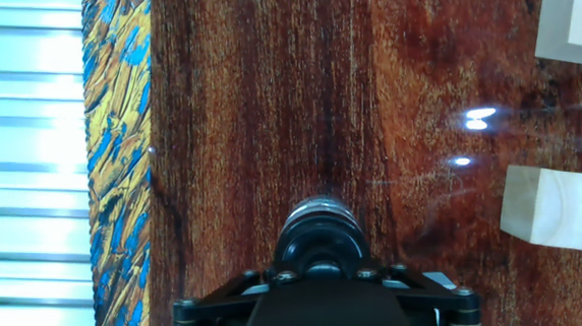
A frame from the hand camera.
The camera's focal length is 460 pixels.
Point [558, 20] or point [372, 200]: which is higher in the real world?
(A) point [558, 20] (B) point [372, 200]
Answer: A
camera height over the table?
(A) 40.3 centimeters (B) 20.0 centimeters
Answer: A
